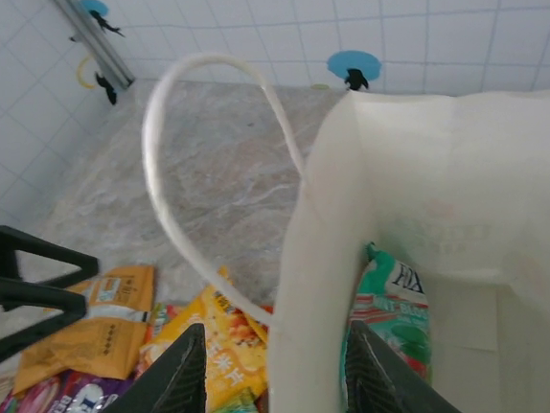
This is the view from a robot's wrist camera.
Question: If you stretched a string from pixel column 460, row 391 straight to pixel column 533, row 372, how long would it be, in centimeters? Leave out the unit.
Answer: 6.5

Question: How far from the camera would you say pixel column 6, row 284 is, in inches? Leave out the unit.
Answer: 8.5

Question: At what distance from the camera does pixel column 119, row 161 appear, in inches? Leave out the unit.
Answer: 27.7

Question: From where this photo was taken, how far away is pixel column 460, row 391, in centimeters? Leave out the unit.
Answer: 34.6

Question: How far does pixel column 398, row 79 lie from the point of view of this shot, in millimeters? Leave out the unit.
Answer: 584

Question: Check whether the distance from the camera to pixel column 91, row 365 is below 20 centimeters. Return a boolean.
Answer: false

